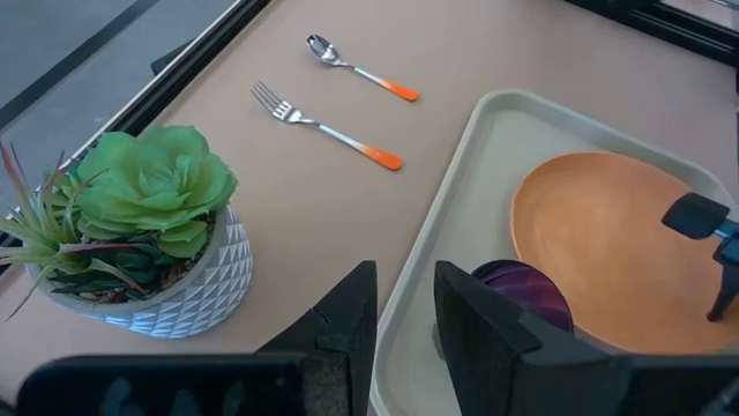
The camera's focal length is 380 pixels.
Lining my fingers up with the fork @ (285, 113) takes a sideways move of 12.2 centimeters to the left.
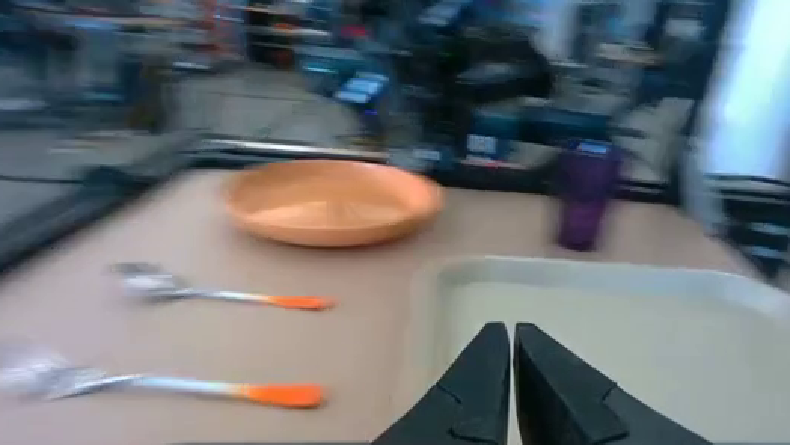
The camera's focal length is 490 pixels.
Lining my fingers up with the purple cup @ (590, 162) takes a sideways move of 12.0 centimeters to the right.
